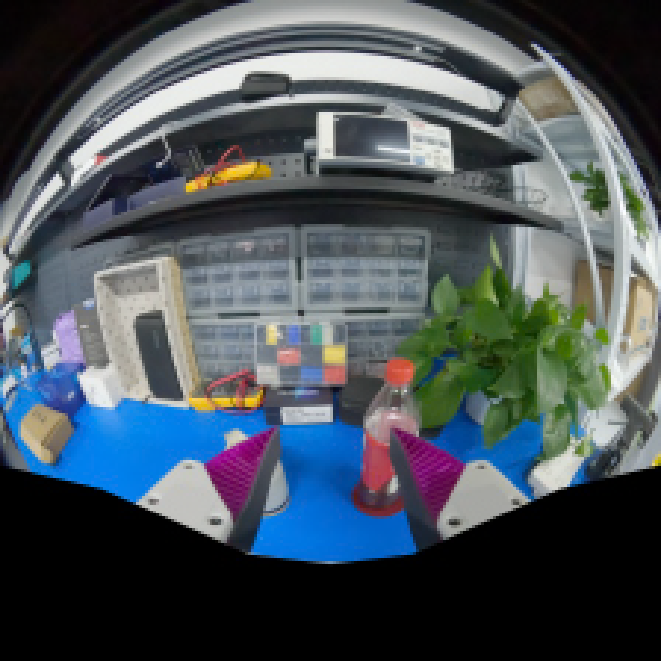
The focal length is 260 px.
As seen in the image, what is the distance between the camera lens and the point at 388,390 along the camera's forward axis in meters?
0.246

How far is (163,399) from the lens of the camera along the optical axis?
0.510m

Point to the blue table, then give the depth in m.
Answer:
(134, 444), 0.366 m

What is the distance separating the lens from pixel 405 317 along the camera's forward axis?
54.9cm

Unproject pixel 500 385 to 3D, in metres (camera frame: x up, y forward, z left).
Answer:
(-0.071, 0.271, -0.213)

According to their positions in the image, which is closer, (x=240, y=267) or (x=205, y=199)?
(x=205, y=199)

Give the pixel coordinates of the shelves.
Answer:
(296, 208)

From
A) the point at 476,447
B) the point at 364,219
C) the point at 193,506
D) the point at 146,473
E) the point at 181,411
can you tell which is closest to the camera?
the point at 193,506

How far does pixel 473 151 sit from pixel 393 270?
45.2 centimetres

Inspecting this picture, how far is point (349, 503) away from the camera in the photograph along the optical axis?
1.023ft

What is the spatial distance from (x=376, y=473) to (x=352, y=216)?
53.5cm

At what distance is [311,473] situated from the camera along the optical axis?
0.369 metres

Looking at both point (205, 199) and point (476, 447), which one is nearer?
point (205, 199)

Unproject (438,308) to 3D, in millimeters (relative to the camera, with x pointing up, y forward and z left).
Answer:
(34, 400, -175)

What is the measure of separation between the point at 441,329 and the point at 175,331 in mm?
495

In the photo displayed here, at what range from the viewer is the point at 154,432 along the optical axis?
16.42 inches

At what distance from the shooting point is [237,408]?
1.664 feet

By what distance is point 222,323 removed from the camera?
21.15 inches

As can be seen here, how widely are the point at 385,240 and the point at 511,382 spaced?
0.357m
